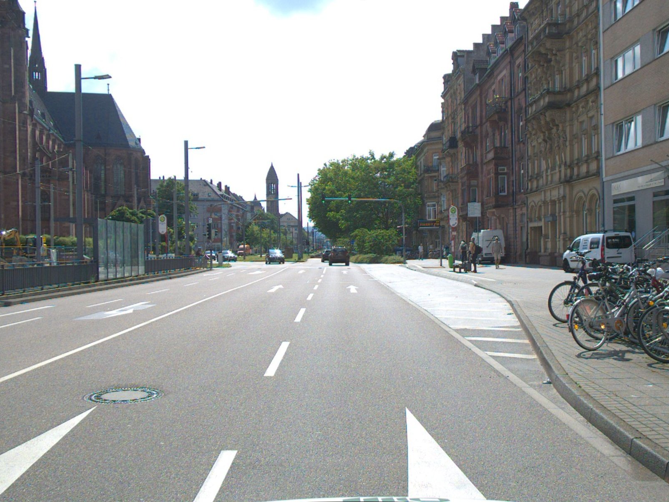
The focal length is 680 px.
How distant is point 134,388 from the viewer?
737 centimetres

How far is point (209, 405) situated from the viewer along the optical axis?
664 cm

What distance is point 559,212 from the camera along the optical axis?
133 feet

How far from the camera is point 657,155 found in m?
28.6

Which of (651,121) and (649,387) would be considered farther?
(651,121)

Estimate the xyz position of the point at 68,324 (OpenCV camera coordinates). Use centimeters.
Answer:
(-555, 146, 1432)

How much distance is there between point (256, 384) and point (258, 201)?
51.3 m

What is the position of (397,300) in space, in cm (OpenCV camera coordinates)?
(184, 137, 1952)

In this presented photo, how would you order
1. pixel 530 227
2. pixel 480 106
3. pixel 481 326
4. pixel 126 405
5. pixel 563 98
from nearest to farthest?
pixel 126 405 → pixel 481 326 → pixel 563 98 → pixel 530 227 → pixel 480 106

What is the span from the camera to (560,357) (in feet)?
28.1

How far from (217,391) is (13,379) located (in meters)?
2.57

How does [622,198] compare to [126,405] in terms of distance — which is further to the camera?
[622,198]

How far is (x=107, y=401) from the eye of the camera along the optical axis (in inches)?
268

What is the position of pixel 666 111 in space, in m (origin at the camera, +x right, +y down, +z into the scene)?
(14.51, -5.82, 28.94)

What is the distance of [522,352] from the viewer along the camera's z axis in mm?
9777

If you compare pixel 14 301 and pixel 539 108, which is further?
pixel 539 108

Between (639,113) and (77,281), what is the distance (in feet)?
84.0

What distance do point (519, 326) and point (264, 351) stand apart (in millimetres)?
5058

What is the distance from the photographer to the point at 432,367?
28.2ft

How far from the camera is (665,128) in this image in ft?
96.0

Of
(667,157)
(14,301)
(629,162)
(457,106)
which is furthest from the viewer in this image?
(457,106)

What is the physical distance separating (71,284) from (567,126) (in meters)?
28.2

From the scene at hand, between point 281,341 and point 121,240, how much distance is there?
24.2 m
